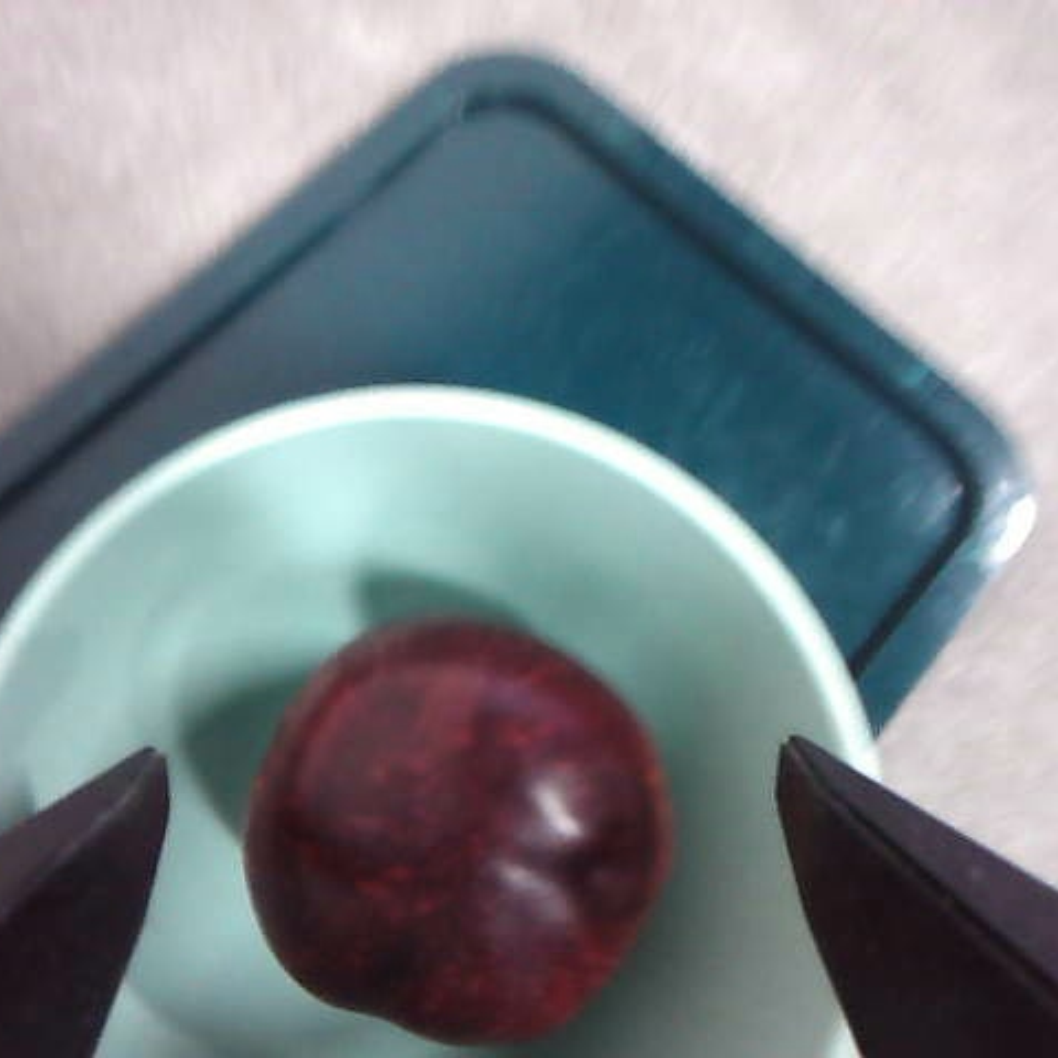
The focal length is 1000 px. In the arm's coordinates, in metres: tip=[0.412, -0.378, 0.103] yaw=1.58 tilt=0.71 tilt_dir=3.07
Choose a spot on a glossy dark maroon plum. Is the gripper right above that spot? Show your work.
Glossy dark maroon plum: at (457, 832)
Where the gripper would land: (479, 779)
Error right in the image: about -0.003 m
Error up in the image: about -0.007 m
Image right, in the arm's axes = (cos(yaw), sin(yaw)) = (cos(1.58), sin(1.58)) = (-0.009, 1.000)
Image up, in the arm's axes = (-sin(yaw), cos(yaw)) = (-1.000, -0.009)
Move = error right * image right + error up * image up = -0.003 * (-0.009, 1.000) + (-0.007) * (-1.000, -0.009) = (0.007, -0.003) m
New position = tip + move = (0.412, -0.378) + (0.007, -0.003) = (0.419, -0.381) m
Distance to move = sqrt(0.007^2 + (-0.003)^2) = 0.008 m
Lined up (within 0.02 m)? 0.008 < 0.02, so yes
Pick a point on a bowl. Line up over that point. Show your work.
Bowl: at (320, 519)
Where the gripper would land: (479, 779)
Error right in the image: about -0.026 m
Error up in the image: about 0.047 m
Image right, in the arm's axes = (cos(yaw), sin(yaw)) = (cos(1.58), sin(1.58)) = (-0.009, 1.000)
Image up, in the arm's axes = (-sin(yaw), cos(yaw)) = (-1.000, -0.009)
Move = error right * image right + error up * image up = -0.026 * (-0.009, 1.000) + 0.047 * (-1.000, -0.009) = (-0.047, -0.026) m
New position = tip + move = (0.412, -0.378) + (-0.047, -0.026) = (0.365, -0.404) m
Distance to move = sqrt((-0.047)^2 + (-0.026)^2) = 0.054 m
Lined up to begin with (within 0.02 m)? 0.054 >= 0.02, so no
